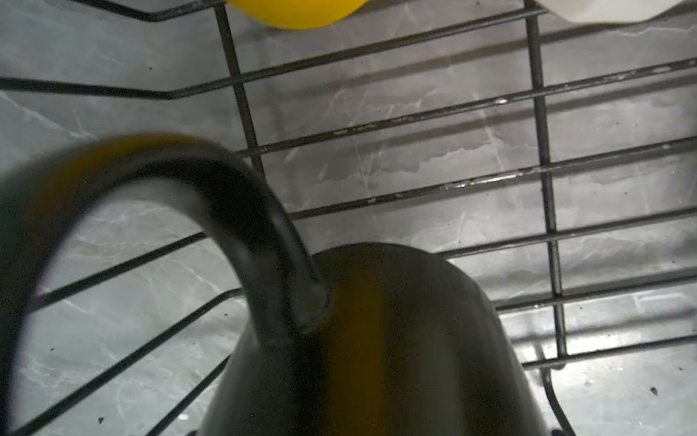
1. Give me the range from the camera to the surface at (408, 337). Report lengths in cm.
Roughly 7.2cm.
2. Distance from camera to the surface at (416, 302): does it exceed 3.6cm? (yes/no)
Yes.
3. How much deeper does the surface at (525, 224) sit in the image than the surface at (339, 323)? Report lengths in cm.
Roughly 9.1cm.
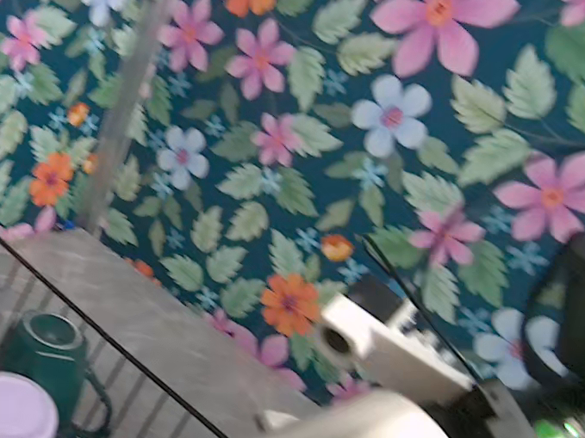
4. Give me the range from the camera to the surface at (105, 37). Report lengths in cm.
Roughly 83.1cm.
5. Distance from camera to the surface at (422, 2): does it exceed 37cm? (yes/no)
Yes.
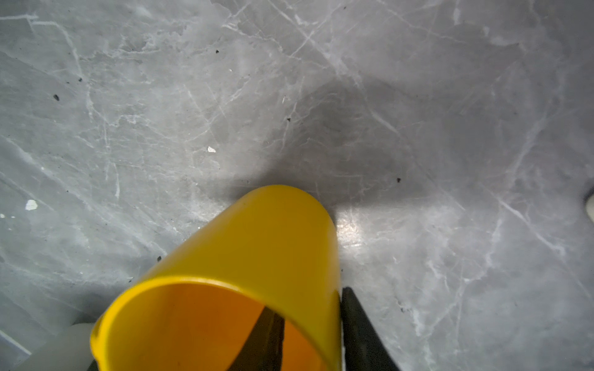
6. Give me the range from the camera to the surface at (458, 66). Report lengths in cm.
Roughly 12.4cm.
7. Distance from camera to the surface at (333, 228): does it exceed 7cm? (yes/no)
Yes.
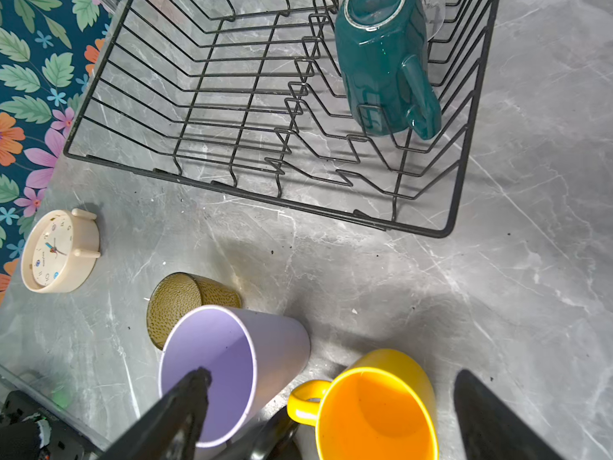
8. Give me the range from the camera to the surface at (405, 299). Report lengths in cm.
Roughly 28.4cm.
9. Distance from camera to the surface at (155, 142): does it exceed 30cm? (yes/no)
Yes.
